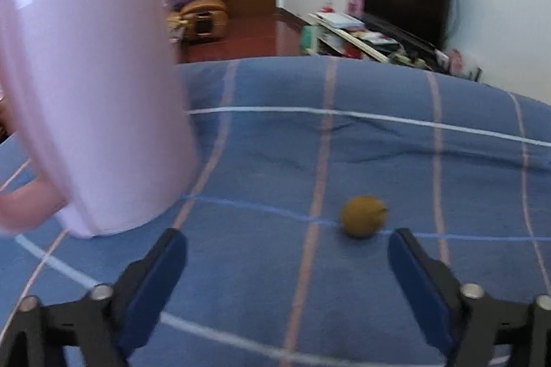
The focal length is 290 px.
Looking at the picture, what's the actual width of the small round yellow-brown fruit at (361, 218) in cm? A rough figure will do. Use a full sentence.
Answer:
The small round yellow-brown fruit at (361, 218) is approximately 3 cm in width.
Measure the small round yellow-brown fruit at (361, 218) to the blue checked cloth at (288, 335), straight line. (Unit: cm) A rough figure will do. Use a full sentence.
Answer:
A straight line from the small round yellow-brown fruit at (361, 218) to the blue checked cloth at (288, 335) would be 8 cm long.
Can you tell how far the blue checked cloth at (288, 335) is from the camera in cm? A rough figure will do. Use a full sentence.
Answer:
Looking through the camera, the blue checked cloth at (288, 335) is about 13 cm away.
